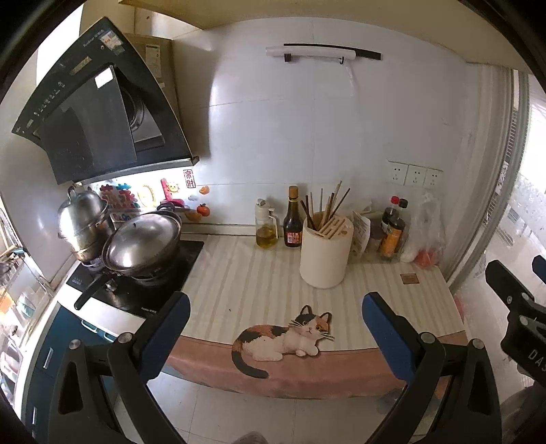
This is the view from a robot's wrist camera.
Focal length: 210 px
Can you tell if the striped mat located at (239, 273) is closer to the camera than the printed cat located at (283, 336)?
No.
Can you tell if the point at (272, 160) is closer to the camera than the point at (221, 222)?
Yes.
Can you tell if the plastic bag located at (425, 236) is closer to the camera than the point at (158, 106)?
No.
